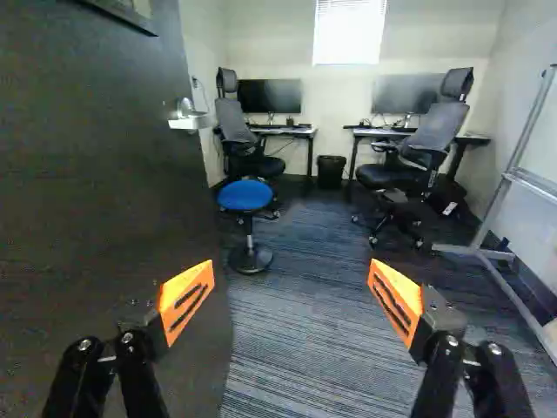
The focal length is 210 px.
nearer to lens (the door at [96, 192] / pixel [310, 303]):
the door at [96, 192]
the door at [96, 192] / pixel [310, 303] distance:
1.15 m
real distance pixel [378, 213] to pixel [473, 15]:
2.03 m
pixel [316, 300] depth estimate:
1.21 m
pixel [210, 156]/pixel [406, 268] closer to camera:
pixel [406, 268]
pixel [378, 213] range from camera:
2.13 m
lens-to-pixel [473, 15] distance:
1.80 m
